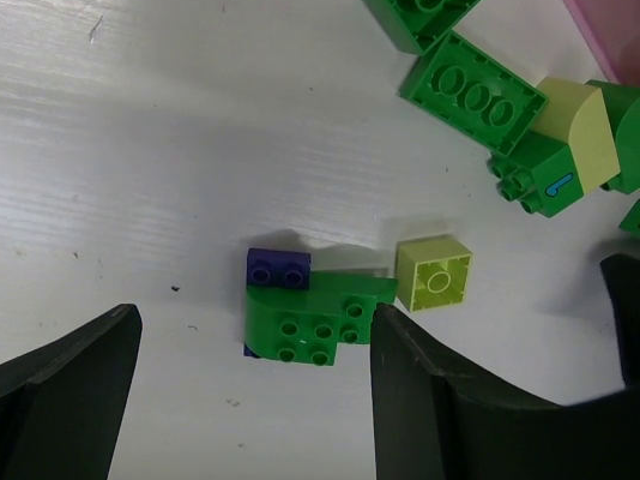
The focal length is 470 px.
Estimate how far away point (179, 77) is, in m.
0.19
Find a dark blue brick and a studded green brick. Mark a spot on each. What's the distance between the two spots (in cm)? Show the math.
Dark blue brick: at (276, 269), depth ≈ 23.1 cm
Studded green brick: at (537, 177), depth ≈ 21.2 cm
Gap in the image plane ≈ 12.5 cm
Depth gap = 23.1 - 21.2 = 1.9 cm
Distance = √(gap in the image plane² + depth gap²) = √(12.5² + 1.9²) = 12.6 cm
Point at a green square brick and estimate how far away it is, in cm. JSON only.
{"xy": [457, 83], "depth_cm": 20.7}
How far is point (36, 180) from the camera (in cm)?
20.2
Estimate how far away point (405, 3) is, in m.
0.18
